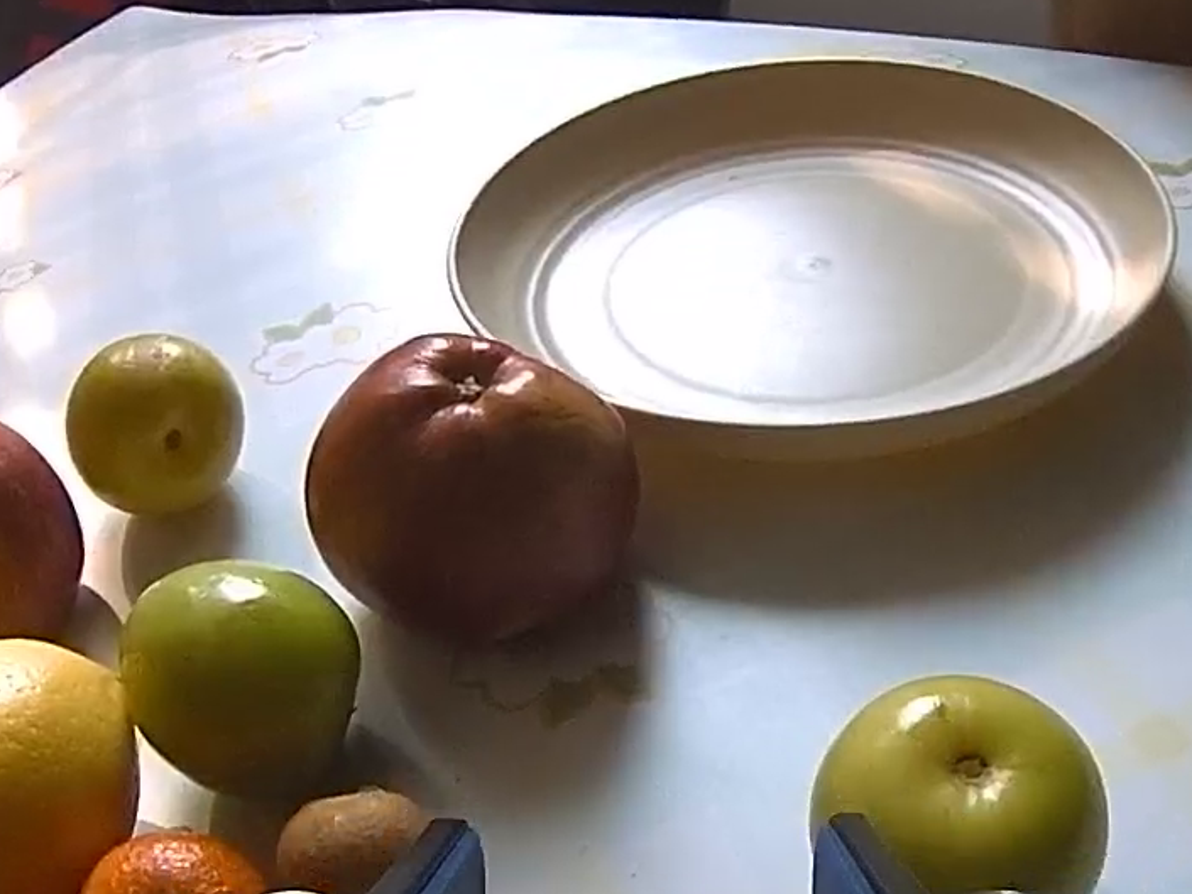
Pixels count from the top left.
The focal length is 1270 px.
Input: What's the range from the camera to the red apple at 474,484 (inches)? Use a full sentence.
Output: The camera sees the red apple at 474,484 at a depth of 9.3 in.
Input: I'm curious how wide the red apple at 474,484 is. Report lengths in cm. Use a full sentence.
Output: To fit around the red apple at 474,484, the fingers should spread 6.6 cm.
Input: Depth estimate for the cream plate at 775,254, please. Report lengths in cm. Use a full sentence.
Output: The depth of the cream plate at 775,254 is 35.3 cm.
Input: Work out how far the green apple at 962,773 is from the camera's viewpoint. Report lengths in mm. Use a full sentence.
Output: Relative to the camera, the green apple at 962,773 sits at a depth of 181 mm.
